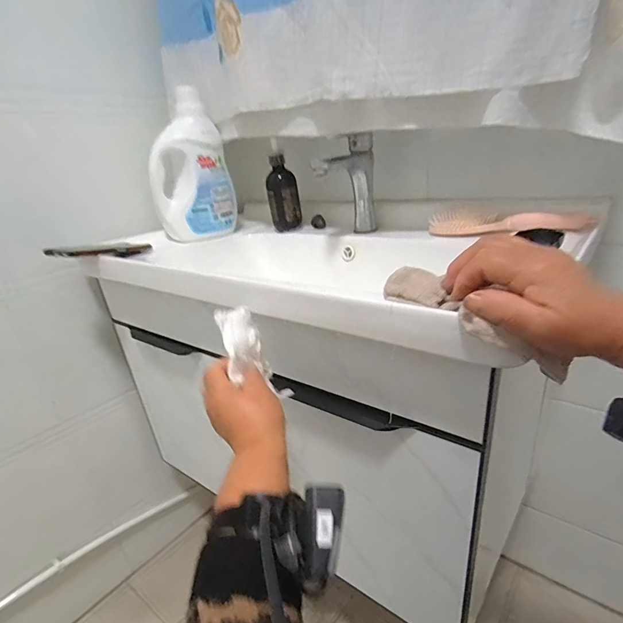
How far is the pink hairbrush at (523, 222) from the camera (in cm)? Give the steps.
Edge pixels: (429, 223), (597, 223)
Physical size across the view ≈ 26.3 cm
Apparent size = 597 − 429 = 168 px
Focal length ≈ 390 px
Distance from the camera = focal length × physical size ÷ apparent size = 390 × 26.3 ÷ 168 = 61.1 cm
